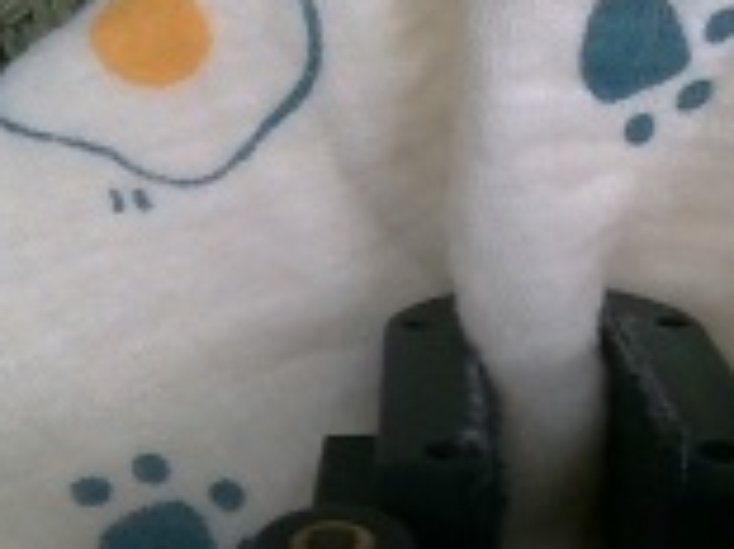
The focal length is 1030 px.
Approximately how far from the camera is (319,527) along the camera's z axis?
7.3 cm

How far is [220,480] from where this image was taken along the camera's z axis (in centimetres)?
10.0

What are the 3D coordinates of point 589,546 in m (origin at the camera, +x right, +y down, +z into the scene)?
(0.021, 0.025, 0.093)

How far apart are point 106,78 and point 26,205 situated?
1.4 cm

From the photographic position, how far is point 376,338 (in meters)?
0.10

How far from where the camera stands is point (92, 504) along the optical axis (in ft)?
0.33

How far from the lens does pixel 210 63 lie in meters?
0.10

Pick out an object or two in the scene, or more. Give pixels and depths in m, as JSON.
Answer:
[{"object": "printed cloth", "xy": [674, 106], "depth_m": 0.093}]

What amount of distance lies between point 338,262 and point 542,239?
0.064ft

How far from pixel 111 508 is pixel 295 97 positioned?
0.141 feet

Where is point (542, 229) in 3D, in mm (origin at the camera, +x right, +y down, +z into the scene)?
(16, -4, 93)

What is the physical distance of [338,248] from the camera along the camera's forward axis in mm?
98

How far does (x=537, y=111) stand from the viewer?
92 mm

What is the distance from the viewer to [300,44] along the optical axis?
0.10 metres

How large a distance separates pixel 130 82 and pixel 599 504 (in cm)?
5.8
